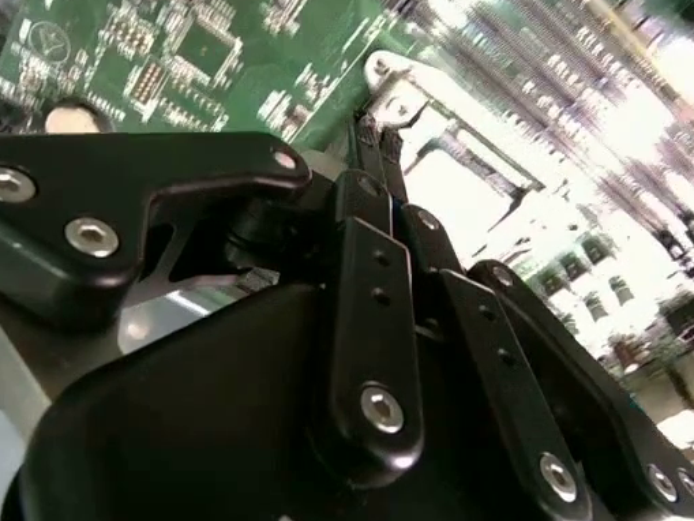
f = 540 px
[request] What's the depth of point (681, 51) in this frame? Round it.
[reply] 6 inches
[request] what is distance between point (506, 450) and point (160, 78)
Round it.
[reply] 6 inches
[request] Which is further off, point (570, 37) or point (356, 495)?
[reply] point (570, 37)
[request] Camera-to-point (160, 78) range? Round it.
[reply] 7 inches
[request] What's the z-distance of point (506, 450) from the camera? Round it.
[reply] 3 inches
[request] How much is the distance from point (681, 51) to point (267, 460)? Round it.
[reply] 7 inches
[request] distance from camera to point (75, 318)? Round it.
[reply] 3 inches
